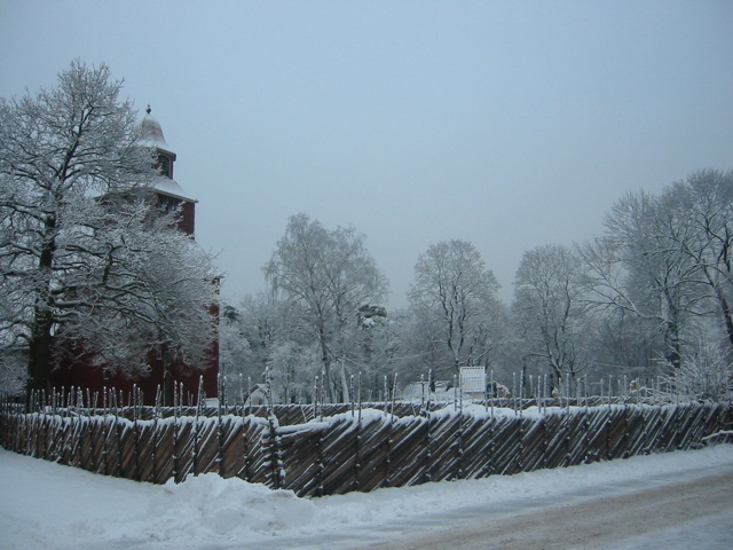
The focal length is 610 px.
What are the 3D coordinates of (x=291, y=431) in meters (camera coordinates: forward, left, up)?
(9.21, 1.14, -2.37)

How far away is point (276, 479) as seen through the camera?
8.96m

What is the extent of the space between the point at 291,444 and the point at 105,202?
57.4 ft

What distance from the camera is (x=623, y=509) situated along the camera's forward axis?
29.3 ft

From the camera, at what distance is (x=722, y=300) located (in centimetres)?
2961

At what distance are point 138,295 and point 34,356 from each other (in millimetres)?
4150

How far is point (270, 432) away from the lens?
9.03m

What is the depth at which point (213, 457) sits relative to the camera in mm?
9742

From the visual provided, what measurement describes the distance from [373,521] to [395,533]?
2.40 ft

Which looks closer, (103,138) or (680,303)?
(103,138)

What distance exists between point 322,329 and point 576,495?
29.5 meters

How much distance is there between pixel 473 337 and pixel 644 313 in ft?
42.0

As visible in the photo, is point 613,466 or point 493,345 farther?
point 493,345

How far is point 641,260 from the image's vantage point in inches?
1262

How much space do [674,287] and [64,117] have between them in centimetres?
2845

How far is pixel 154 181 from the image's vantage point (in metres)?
24.0

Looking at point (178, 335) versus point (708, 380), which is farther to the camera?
point (178, 335)

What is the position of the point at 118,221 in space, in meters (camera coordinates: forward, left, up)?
(21.06, 8.58, 1.84)

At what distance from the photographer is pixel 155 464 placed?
1146 cm

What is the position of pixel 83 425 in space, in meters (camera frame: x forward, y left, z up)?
(14.41, 6.71, -3.57)

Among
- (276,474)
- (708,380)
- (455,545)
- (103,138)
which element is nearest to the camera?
(455,545)

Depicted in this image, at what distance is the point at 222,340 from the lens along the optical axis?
5606cm

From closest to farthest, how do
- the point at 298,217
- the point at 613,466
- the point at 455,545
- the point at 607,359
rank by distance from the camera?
the point at 455,545 < the point at 613,466 < the point at 298,217 < the point at 607,359
